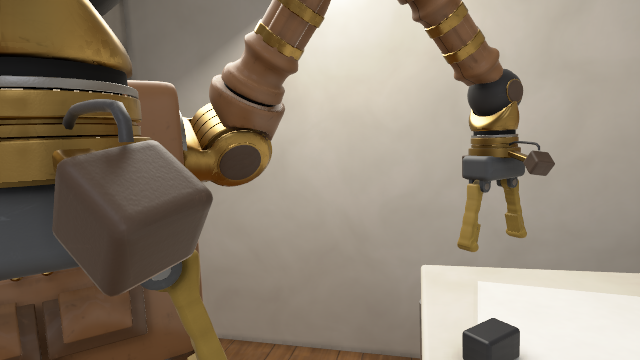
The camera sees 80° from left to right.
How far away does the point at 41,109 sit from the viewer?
114 millimetres

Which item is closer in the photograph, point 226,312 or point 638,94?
point 638,94

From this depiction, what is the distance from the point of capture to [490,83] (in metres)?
0.515

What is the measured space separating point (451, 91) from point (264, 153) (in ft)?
4.466

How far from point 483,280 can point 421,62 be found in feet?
3.606

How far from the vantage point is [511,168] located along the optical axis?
53.9 cm

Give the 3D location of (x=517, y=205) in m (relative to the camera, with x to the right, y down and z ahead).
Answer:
(0.302, 0.039, 0.580)

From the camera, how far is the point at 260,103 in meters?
0.506

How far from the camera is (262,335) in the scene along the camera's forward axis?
6.786 ft

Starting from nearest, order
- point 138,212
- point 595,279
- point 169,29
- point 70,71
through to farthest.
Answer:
point 138,212
point 70,71
point 595,279
point 169,29

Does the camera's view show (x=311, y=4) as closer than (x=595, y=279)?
Yes

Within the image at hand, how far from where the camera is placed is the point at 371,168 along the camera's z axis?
1810 mm

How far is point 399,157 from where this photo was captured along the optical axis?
177.1 centimetres

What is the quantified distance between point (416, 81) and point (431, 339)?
1297mm

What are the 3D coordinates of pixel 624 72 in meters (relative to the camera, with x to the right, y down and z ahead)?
(1.216, -0.429, 1.511)

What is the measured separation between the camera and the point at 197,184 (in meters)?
0.086

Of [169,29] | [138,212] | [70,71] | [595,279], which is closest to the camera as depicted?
[138,212]

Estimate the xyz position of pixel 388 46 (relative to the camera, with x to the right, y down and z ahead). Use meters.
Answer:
(0.312, -0.608, 1.725)

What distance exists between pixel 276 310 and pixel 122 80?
2032mm

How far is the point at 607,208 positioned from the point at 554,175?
0.806 ft

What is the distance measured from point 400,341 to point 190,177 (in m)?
2.007

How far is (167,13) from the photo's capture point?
1982 millimetres
